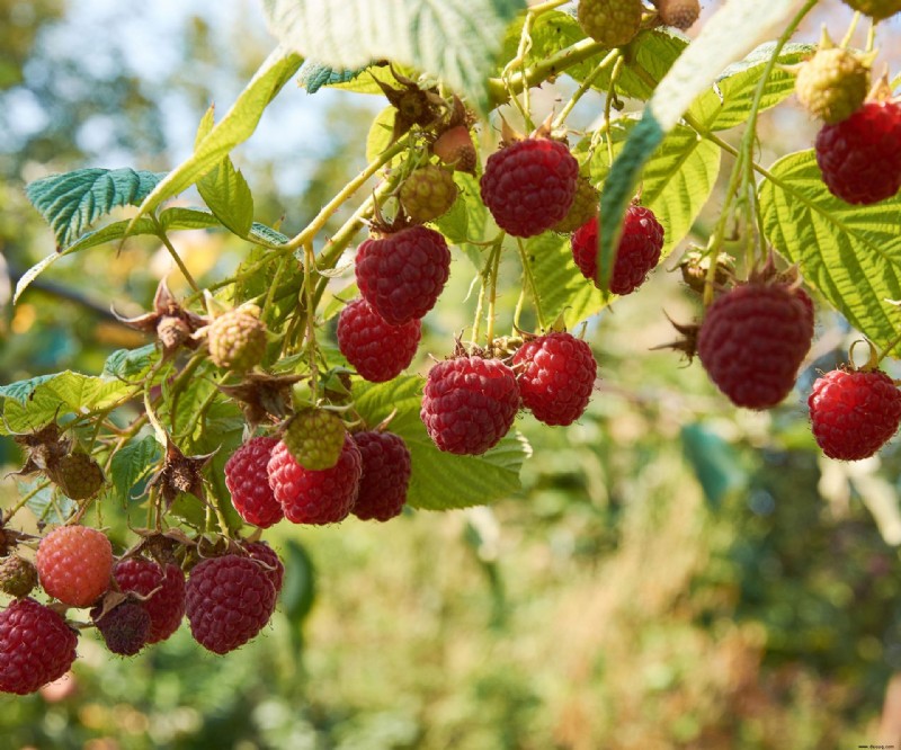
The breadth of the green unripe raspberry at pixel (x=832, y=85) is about 0.5 in.
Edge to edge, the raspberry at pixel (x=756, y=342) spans 0.8 in.
